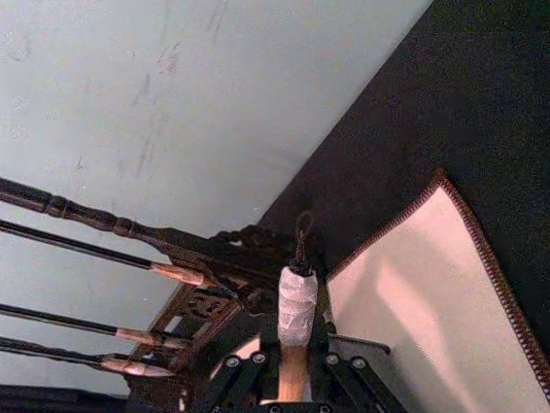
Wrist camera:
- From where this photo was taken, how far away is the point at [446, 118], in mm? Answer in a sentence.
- The camera is 248 mm from the point at [446, 118].
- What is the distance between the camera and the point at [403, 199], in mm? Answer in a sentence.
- I'd estimate 263 mm.
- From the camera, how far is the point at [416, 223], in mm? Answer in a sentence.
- The camera is 241 mm from the point at [416, 223].
